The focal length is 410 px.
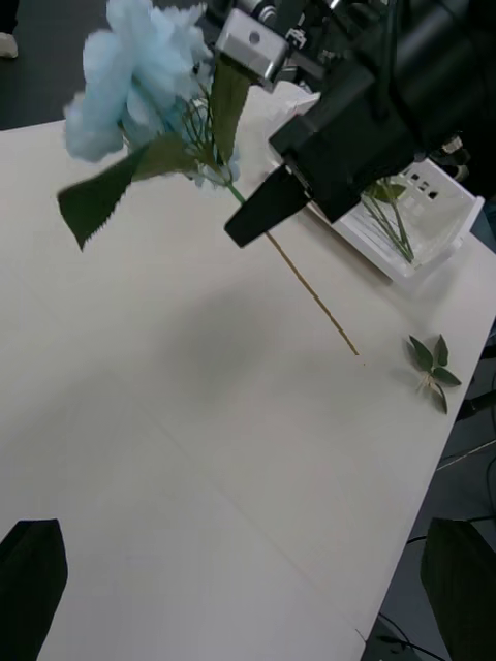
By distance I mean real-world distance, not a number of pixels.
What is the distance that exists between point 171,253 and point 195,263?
0.117 ft

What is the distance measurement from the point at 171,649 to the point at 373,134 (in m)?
0.401

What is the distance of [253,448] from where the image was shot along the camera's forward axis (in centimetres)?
44.1

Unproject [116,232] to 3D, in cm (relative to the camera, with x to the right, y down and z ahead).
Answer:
(-16.9, -12.8, 52.8)

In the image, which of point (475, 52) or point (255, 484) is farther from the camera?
point (255, 484)

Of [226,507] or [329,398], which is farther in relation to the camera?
[329,398]

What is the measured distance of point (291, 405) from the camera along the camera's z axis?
19.33 inches

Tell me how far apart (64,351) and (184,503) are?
0.194 m

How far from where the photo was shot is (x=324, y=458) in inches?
18.51

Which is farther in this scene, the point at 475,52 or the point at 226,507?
the point at 226,507

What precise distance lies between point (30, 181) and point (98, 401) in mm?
315

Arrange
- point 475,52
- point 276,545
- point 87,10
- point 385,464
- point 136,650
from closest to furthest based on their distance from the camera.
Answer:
point 475,52
point 136,650
point 276,545
point 385,464
point 87,10

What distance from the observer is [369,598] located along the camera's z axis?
40.4 centimetres

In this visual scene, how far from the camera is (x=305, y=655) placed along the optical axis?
354mm

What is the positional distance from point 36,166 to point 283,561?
56.1cm

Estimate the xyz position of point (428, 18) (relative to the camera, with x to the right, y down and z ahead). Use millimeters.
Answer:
(100, -171, 219)

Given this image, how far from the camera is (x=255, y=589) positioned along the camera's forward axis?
36.7 centimetres

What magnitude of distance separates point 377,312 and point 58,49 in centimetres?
226.3

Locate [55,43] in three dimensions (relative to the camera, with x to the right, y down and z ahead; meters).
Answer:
(-0.965, -1.457, 2.030)

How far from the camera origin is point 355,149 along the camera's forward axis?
23.5 cm

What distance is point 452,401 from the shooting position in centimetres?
61.2

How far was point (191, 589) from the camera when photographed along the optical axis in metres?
0.347

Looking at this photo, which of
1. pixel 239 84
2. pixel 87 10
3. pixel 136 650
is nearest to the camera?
pixel 239 84
